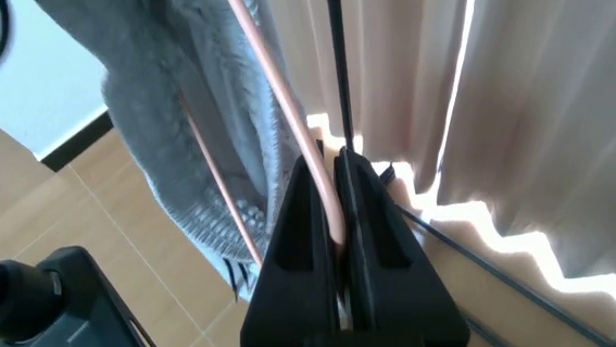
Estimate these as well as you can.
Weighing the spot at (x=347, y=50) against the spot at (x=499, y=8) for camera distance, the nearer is the spot at (x=499, y=8).
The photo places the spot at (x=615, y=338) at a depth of 82.0 cm.
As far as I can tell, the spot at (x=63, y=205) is 145.7 cm from the camera.
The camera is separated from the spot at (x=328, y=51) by 87.9 cm.
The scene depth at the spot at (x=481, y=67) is 65.3 cm.
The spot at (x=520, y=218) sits 92.8 cm from the camera.
